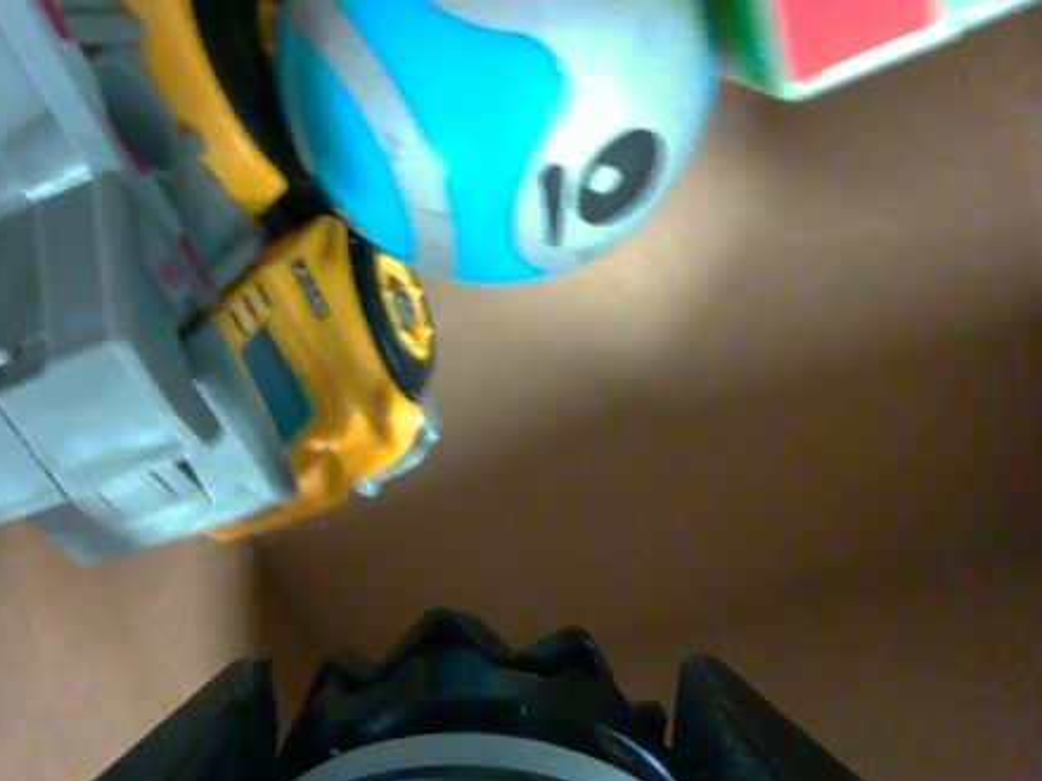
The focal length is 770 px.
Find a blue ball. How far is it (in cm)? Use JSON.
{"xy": [498, 117], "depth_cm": 8.6}
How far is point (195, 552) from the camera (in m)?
0.170
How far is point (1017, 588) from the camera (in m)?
0.167
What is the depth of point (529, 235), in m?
0.097
